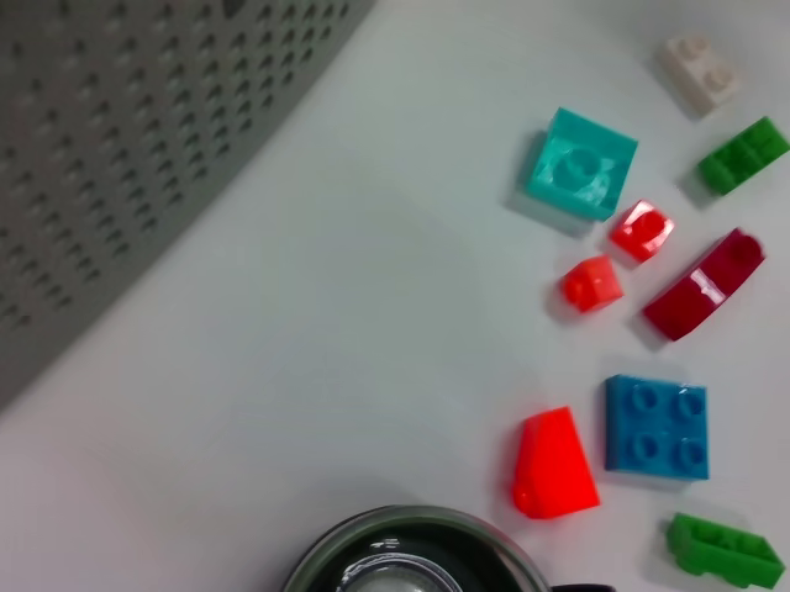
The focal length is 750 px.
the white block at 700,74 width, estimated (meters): 0.019
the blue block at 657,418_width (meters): 0.032
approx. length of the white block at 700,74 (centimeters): 3.2
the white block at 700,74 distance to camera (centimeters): 29.0
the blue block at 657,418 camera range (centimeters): 24.7
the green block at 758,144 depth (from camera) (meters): 0.284
